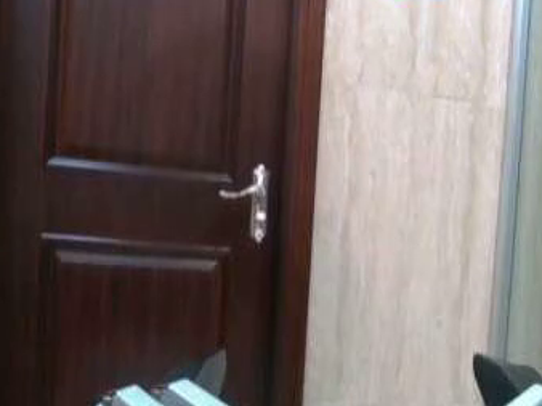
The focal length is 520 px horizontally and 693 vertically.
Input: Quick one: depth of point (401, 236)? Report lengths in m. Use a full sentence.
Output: Point (401, 236) is at a depth of 1.291 meters.
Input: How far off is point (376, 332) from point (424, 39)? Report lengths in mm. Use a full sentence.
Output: Measured point to point, point (424, 39) and point (376, 332) are 572 millimeters apart.
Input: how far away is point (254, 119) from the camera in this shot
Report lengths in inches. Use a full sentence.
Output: From the lens, point (254, 119) is about 52.5 inches away.
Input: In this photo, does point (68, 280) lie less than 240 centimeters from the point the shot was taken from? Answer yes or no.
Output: yes
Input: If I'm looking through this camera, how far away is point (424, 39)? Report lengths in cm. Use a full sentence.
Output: From the viewpoint of this photo, point (424, 39) is 128.9 centimeters away.
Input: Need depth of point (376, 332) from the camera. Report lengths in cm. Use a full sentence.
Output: The z-distance from the camera to point (376, 332) is 128.9 centimeters.
